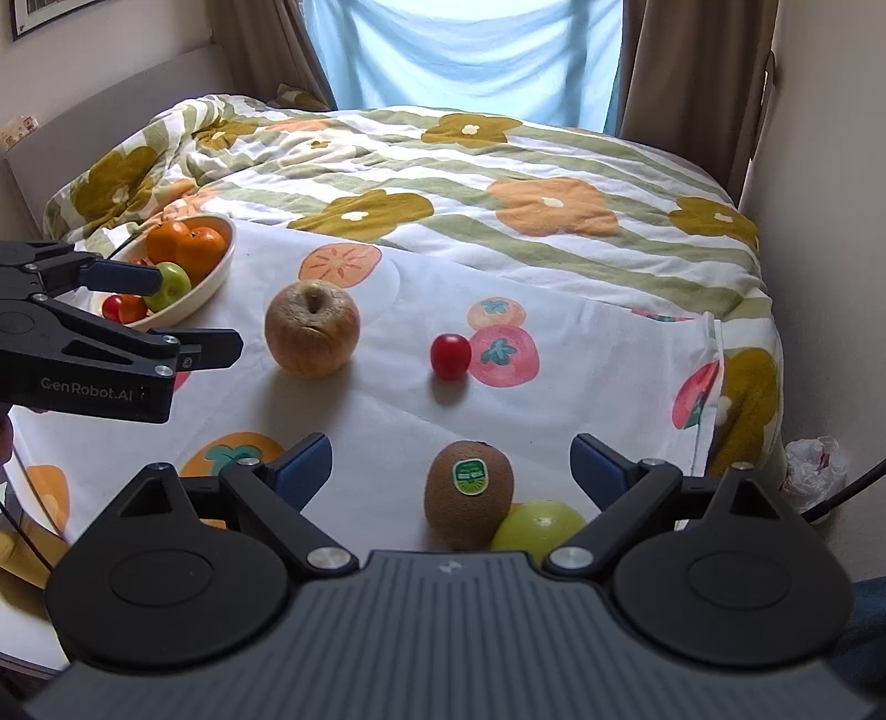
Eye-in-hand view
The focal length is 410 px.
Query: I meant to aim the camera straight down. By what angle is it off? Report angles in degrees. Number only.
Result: 40
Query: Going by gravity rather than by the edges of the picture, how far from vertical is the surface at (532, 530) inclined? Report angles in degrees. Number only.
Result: 61
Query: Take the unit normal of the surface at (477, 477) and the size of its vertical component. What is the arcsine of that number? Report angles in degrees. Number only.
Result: 85
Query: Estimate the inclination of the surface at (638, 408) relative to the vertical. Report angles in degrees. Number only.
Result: 90
